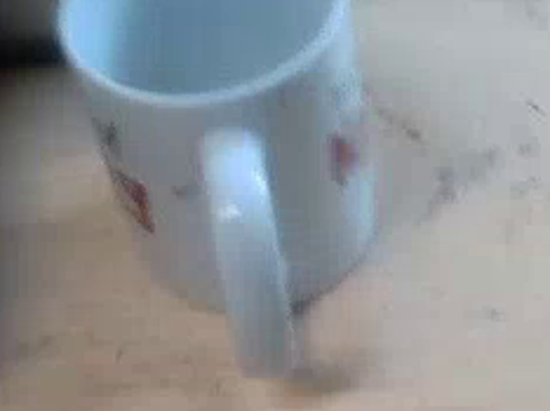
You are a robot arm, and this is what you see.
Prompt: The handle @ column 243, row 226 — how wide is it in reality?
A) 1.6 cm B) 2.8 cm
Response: A) 1.6 cm

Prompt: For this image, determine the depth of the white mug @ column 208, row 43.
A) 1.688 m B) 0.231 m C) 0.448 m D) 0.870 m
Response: C) 0.448 m

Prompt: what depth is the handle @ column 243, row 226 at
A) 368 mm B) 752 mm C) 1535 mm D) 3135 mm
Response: A) 368 mm

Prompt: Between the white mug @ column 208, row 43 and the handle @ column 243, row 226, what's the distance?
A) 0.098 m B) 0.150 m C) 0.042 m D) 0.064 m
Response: A) 0.098 m

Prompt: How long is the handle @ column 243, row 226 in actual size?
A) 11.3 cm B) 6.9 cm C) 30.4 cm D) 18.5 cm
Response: B) 6.9 cm

